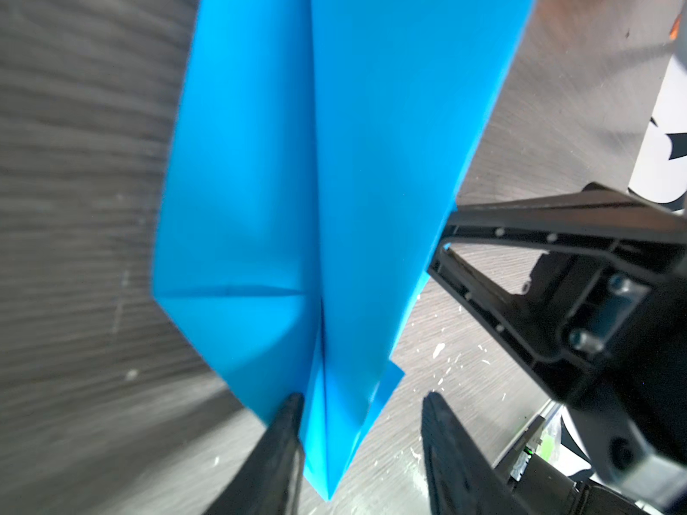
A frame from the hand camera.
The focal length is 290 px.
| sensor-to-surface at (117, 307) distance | 7.0 cm |
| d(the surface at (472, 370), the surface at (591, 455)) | 14.1 cm |
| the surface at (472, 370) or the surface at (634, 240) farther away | the surface at (472, 370) |
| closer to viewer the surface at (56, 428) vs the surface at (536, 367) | the surface at (56, 428) |
